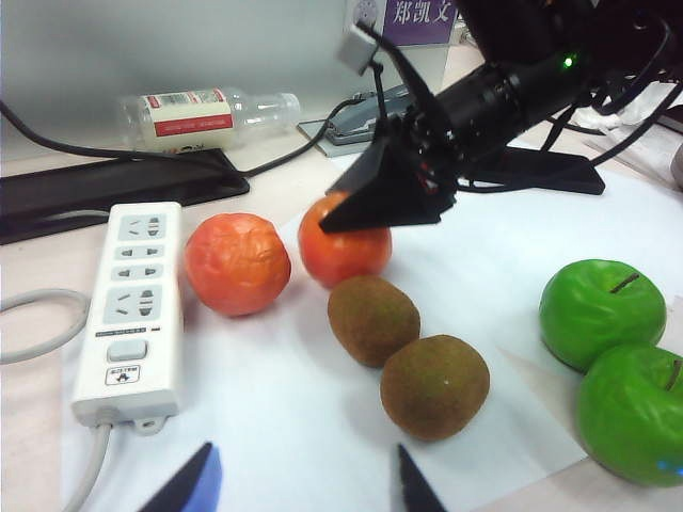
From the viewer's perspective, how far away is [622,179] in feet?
1.994

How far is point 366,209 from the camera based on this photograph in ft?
1.076

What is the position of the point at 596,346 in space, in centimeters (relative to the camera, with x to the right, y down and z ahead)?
(16.4, 5.9, 32.6)

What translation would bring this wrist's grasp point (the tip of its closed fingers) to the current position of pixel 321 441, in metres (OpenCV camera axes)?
(-0.009, 0.074, 0.202)

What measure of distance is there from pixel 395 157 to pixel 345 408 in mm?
165

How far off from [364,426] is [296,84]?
1.520ft

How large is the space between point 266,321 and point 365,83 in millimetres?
429

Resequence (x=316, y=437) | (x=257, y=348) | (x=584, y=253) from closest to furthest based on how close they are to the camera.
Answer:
1. (x=316, y=437)
2. (x=257, y=348)
3. (x=584, y=253)

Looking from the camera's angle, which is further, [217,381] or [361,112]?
[361,112]

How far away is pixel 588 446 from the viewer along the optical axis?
0.297m

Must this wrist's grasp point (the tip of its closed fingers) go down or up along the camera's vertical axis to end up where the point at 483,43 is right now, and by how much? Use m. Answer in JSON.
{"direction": "up", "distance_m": 0.170}

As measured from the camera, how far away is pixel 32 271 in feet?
1.259

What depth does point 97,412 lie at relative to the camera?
0.273 m

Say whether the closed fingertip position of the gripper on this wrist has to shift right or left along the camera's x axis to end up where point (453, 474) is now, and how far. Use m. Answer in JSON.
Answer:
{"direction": "right", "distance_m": 0.070}

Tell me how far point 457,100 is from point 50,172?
15.89 inches

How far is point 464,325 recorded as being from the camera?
384 mm

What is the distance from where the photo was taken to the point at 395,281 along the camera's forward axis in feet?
1.369

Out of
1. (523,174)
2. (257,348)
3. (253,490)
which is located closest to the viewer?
(253,490)

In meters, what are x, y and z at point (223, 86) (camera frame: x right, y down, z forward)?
(-0.152, -0.204, 0.580)

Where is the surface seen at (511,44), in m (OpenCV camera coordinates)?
(0.096, -0.128, 0.292)

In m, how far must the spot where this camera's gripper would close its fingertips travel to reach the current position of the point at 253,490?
0.203

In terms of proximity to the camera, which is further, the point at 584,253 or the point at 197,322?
the point at 584,253

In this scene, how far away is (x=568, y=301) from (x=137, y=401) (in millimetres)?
284

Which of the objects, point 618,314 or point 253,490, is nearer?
point 253,490

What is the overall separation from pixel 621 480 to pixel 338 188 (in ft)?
0.916

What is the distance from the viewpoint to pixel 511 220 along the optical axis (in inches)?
20.07

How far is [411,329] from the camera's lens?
0.322 m
